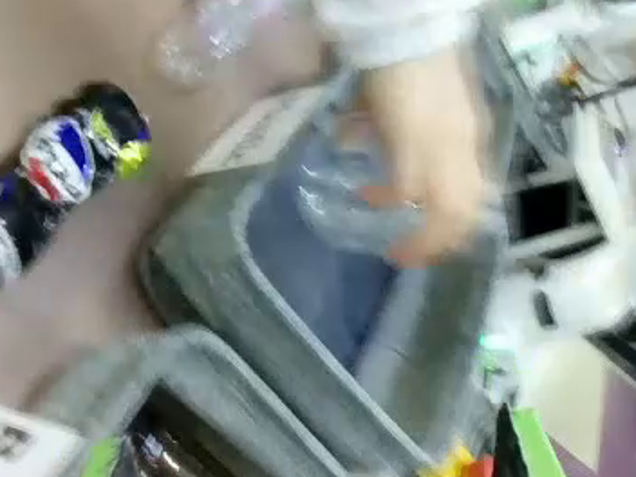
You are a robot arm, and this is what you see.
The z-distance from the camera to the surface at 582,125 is 221.3 cm.
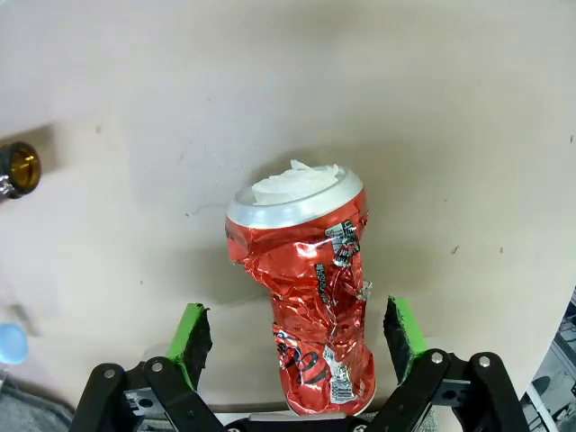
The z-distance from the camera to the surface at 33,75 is 12.4 cm.
